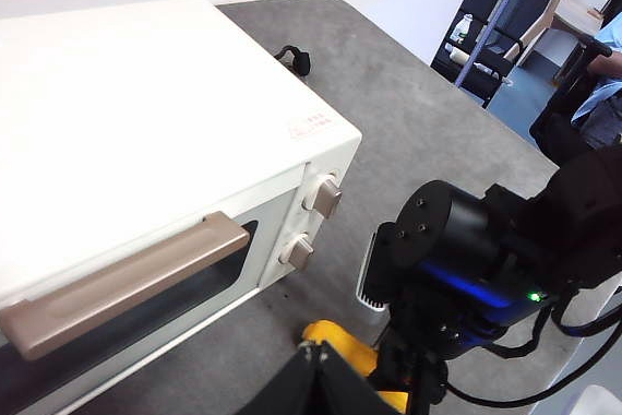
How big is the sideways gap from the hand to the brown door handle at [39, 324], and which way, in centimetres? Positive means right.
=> -12.8
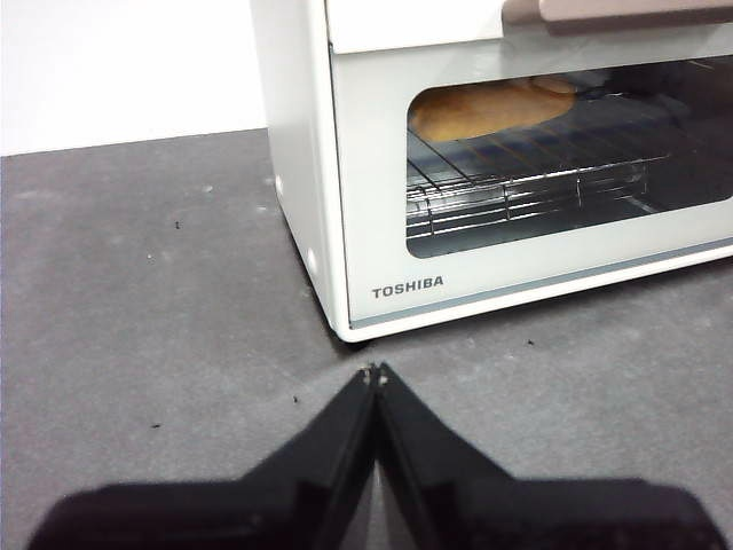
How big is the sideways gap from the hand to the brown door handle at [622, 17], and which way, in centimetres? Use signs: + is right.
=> 9.6
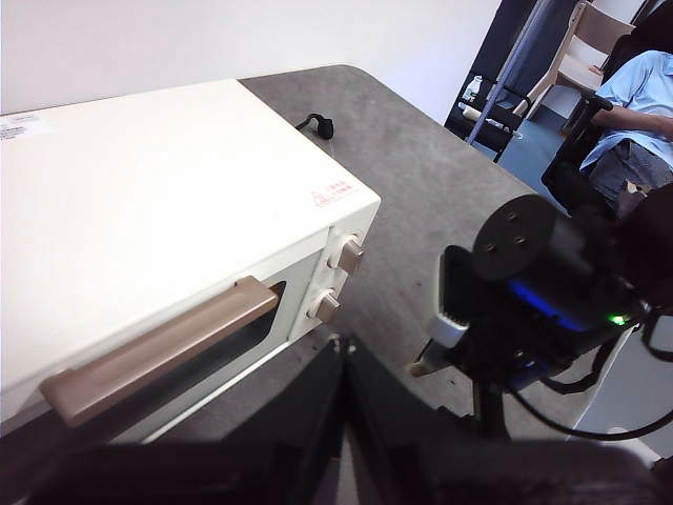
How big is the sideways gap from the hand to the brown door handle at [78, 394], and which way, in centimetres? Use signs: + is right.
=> -13.2
